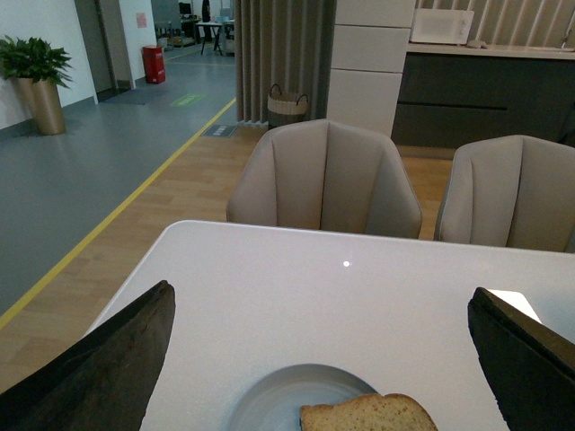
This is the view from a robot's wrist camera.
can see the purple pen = No
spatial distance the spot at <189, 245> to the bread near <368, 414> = 502 mm
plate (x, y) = <269, 403>
